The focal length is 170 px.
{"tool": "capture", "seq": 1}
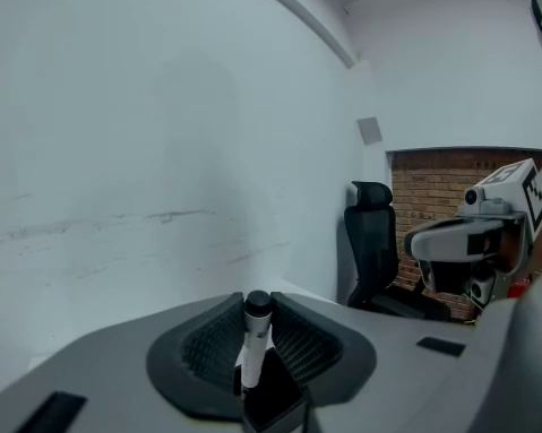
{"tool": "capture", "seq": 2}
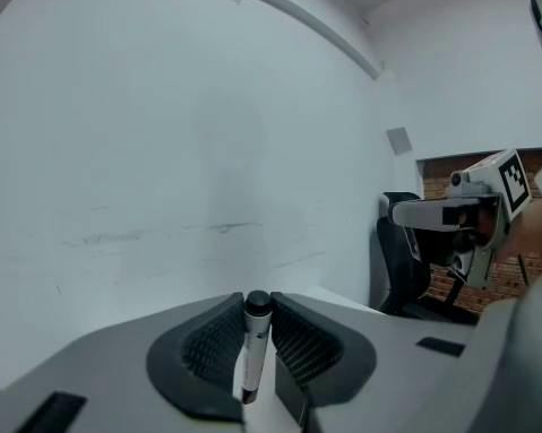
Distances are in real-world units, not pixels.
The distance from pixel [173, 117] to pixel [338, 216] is 68.6 cm.
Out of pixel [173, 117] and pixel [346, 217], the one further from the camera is pixel [346, 217].
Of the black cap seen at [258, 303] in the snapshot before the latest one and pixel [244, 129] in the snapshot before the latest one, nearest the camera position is the black cap seen at [258, 303] in the snapshot before the latest one.
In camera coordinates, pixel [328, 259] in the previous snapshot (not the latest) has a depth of 87.0 cm.
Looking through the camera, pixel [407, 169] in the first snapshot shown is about 118.0 cm away.
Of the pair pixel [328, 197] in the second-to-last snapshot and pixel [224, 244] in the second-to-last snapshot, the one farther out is pixel [328, 197] in the second-to-last snapshot.
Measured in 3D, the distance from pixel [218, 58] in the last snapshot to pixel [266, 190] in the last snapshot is 44.0 cm.
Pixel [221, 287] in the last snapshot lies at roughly 42.5 cm from the camera.
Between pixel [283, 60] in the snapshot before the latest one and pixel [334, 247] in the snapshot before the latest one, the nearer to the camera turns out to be pixel [283, 60] in the snapshot before the latest one.
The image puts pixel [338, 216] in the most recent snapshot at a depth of 71.1 cm.
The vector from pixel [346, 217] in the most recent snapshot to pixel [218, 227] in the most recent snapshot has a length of 57.8 cm.
